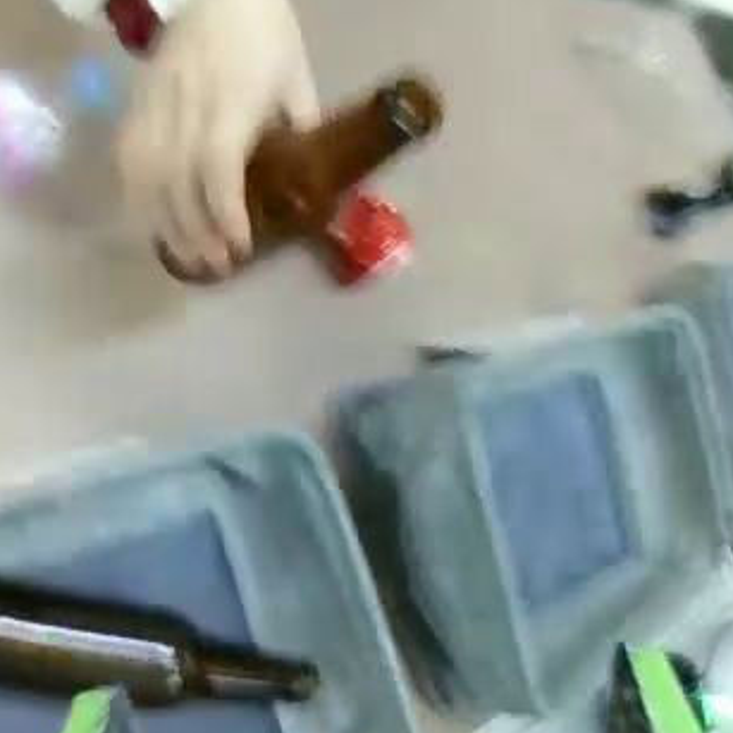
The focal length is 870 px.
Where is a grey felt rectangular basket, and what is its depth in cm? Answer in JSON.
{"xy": [538, 493], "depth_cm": 63.3}
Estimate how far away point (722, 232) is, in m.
0.888
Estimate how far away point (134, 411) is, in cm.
47.4
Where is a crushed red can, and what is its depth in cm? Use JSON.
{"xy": [373, 237], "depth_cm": 53.6}
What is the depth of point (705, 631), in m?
0.956
